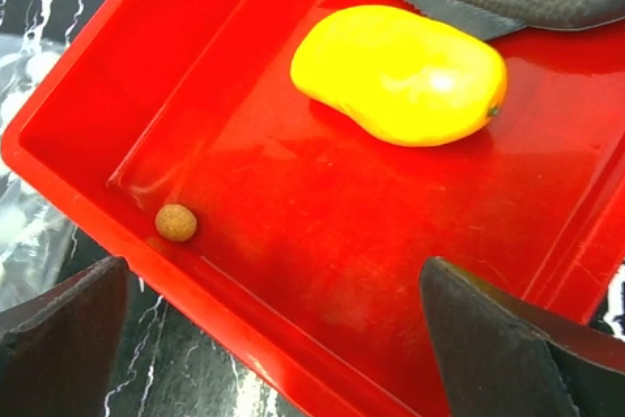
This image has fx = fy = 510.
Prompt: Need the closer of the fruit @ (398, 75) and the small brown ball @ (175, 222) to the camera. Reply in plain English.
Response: Looking at the fruit @ (398, 75) and the small brown ball @ (175, 222), the camera sits closer to the fruit.

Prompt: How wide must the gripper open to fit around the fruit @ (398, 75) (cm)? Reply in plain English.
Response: Width-wise, the fruit @ (398, 75) comes in at 6.4 cm.

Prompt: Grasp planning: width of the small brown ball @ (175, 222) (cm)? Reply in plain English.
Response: Side to side, the width of the small brown ball @ (175, 222) is about 2.5 cm.

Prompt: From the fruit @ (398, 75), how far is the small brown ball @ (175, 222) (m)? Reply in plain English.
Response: A string stretched from the fruit @ (398, 75) to the small brown ball @ (175, 222) would measure 0.148 m.

